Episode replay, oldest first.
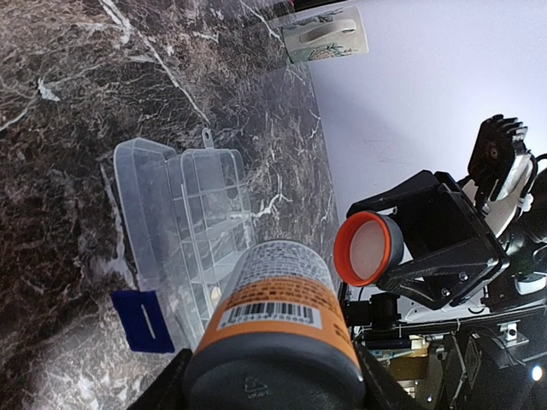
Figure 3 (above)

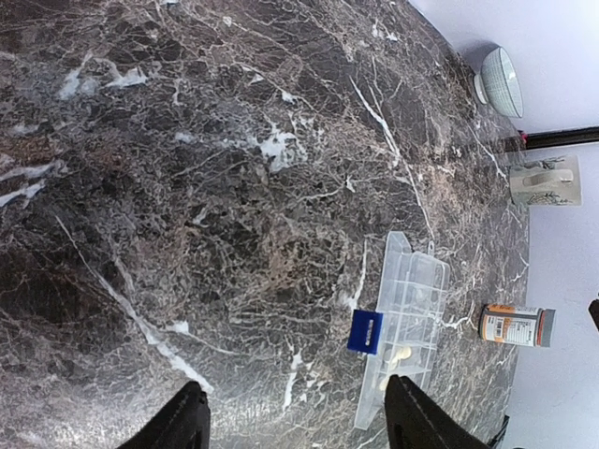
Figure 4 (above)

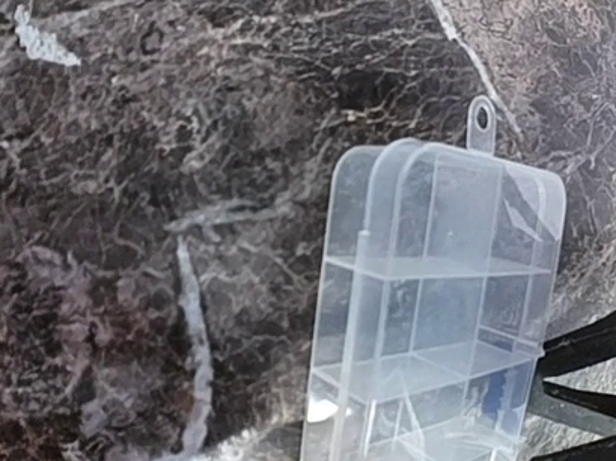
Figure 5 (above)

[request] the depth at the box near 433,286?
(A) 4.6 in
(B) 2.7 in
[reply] A
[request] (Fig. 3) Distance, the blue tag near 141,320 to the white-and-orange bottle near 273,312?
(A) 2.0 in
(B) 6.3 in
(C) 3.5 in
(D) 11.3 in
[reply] A
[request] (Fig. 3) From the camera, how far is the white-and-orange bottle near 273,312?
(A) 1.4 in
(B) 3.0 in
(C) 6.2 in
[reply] B
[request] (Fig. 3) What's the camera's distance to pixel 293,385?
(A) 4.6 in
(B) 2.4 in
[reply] B
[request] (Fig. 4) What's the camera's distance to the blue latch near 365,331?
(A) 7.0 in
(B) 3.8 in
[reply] A
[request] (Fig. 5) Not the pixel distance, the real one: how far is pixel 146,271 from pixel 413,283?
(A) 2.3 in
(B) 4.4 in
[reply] A
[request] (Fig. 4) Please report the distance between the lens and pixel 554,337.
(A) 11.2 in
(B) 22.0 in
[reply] B
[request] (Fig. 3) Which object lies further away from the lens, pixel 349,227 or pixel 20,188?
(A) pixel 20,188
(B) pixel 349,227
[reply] B
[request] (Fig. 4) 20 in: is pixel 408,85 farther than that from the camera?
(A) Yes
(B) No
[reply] B
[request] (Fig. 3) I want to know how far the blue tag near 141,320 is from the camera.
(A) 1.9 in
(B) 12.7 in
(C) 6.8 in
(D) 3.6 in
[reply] D
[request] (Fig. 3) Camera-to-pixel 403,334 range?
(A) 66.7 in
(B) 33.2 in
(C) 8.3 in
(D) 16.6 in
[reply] B
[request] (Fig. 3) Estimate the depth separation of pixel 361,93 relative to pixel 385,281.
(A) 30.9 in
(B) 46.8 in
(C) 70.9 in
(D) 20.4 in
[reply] D
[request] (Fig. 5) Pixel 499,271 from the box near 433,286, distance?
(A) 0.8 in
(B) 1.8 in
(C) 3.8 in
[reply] A
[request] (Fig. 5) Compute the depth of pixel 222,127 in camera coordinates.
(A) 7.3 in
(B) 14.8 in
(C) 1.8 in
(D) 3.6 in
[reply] D
